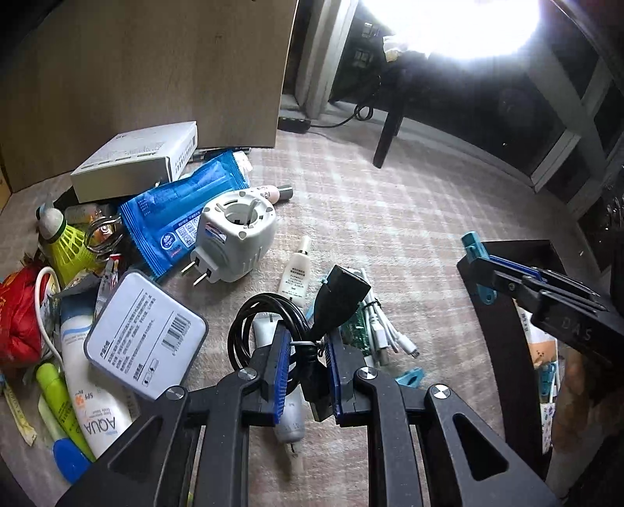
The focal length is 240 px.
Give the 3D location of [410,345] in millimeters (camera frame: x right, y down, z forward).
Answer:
(76, 60, 162)

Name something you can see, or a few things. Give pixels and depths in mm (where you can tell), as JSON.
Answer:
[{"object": "black box", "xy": [495, 312], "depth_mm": 193}, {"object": "white carton", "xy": [136, 164], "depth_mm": 152}, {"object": "grey tin", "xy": [144, 339], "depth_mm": 115}, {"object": "coiled black USB cable", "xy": [249, 323]}, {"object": "white plug adapter", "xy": [234, 242], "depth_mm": 149}, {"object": "shuttlecock", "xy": [66, 242]}]

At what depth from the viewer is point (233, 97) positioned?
0.728ft

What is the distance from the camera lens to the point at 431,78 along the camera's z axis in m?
0.328

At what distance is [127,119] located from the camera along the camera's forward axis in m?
0.196

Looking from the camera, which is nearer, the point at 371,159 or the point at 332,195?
the point at 332,195

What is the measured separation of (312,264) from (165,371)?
0.470 ft

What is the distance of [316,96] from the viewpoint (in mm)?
318

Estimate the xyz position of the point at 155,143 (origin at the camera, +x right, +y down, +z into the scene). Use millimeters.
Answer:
(-150, -120, 177)

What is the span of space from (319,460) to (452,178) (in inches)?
17.85

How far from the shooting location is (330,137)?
0.326 meters

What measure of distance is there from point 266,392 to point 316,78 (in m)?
0.404

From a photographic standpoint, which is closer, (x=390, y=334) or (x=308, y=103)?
(x=390, y=334)

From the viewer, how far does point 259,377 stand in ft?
0.251

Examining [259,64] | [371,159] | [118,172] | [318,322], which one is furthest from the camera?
[371,159]

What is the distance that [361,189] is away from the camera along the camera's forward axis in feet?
0.905

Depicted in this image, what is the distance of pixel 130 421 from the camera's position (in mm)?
96

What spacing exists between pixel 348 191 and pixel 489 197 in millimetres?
343
